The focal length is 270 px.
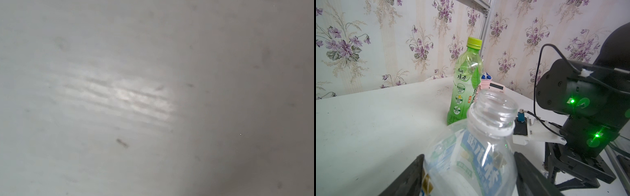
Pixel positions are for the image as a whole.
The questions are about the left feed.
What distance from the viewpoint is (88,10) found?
72mm

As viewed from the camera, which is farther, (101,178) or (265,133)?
(101,178)

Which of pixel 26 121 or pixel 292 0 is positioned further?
pixel 26 121

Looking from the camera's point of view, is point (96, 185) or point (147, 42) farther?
point (96, 185)

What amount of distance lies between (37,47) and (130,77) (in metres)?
0.024

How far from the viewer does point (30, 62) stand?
8.3 centimetres

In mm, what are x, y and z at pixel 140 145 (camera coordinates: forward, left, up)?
(87, 4, -14)

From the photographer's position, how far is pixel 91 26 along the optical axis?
0.241 feet

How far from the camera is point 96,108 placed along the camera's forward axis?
0.277ft

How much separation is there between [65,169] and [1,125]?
0.070 feet

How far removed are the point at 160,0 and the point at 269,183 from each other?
2.36 inches

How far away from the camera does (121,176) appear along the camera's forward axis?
9.5 centimetres

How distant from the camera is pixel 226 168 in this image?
0.083 metres

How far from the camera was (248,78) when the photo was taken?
0.223 ft

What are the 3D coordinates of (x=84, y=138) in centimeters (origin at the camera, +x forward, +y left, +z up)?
(9.1, 2.0, -1.1)

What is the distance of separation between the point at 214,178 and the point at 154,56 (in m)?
0.041

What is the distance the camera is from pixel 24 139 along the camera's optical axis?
9.7 cm
